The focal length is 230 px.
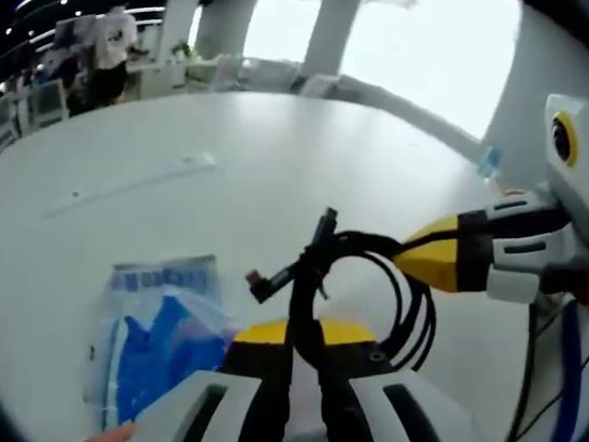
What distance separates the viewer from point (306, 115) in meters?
0.733

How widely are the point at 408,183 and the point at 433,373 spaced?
415mm

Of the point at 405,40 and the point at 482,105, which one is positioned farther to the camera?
the point at 405,40

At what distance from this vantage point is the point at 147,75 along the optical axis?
1.842 meters

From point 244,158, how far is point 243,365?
36.0cm

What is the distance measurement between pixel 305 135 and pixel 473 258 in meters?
0.513

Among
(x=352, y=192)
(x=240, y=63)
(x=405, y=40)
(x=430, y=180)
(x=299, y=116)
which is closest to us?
(x=352, y=192)

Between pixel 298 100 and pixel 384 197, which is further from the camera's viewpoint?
pixel 298 100

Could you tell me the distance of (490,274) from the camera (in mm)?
81

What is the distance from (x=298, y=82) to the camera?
6.854ft

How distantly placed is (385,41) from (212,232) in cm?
263.5

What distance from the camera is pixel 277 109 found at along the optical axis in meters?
0.704

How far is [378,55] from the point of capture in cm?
185.3

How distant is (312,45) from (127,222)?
3119 mm

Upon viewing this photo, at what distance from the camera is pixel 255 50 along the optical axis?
3147 millimetres

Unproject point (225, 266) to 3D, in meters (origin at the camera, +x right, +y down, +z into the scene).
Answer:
(-0.065, 0.043, 0.207)

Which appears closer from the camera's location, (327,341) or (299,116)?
(327,341)

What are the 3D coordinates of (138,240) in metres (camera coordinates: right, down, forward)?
(-0.164, 0.021, 0.199)

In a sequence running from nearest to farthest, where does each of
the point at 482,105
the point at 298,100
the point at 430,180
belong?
the point at 430,180 < the point at 298,100 < the point at 482,105

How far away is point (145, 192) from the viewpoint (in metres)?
0.256

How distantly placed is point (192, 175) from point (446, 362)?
401mm

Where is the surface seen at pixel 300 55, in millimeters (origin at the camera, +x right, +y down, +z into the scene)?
(69, -2331, 2592)

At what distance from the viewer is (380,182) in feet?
1.415
